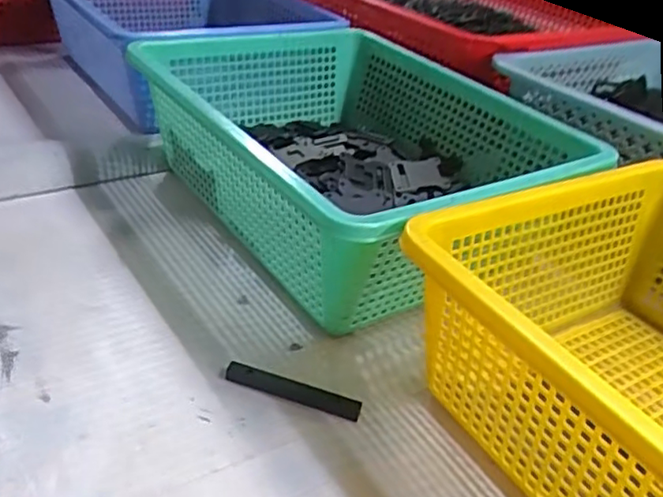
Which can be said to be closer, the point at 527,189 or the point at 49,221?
the point at 527,189

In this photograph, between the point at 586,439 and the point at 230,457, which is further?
the point at 230,457

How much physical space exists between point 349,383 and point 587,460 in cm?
13.7

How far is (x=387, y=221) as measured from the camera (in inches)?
12.12

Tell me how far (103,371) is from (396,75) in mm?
341

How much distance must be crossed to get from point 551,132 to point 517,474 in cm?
24.6

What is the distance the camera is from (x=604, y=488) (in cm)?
25.1

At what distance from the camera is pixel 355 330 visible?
39.2cm

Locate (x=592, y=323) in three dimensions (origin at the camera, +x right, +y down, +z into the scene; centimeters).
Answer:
(17.4, 5.0, 42.0)

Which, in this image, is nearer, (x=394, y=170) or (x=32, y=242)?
(x=32, y=242)

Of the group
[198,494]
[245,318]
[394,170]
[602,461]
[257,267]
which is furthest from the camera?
[394,170]

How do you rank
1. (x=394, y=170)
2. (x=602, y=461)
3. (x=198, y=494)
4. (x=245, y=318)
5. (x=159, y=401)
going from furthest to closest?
(x=394, y=170)
(x=245, y=318)
(x=159, y=401)
(x=198, y=494)
(x=602, y=461)

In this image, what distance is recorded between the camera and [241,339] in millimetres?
377

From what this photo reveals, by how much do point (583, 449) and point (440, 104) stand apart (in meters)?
0.327

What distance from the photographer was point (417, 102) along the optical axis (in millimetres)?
526

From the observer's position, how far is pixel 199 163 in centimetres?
46.8

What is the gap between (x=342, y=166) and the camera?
1.624 feet

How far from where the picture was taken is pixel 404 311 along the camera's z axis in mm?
405

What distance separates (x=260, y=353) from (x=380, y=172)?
0.644 feet

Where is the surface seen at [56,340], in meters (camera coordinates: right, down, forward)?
(-0.156, 0.052, 0.358)

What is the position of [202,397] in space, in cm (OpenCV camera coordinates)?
(-6.9, 8.0, 33.7)

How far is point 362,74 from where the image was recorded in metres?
0.583

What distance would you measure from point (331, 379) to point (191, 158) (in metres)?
0.218
